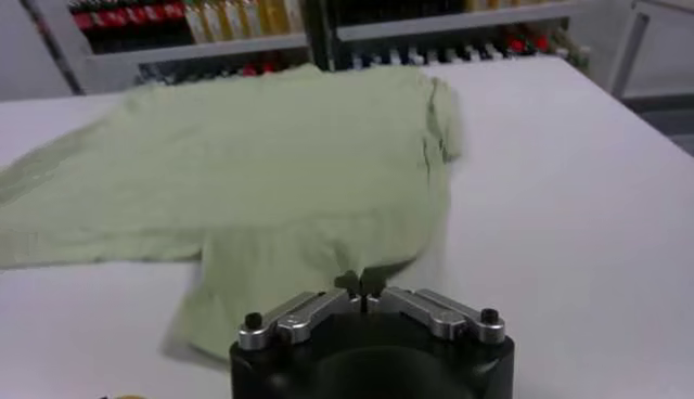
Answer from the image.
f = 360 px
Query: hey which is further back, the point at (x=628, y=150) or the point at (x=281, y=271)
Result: The point at (x=628, y=150).
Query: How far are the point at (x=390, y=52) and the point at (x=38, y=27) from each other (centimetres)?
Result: 124.0 centimetres.
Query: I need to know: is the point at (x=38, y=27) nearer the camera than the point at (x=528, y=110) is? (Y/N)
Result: N.
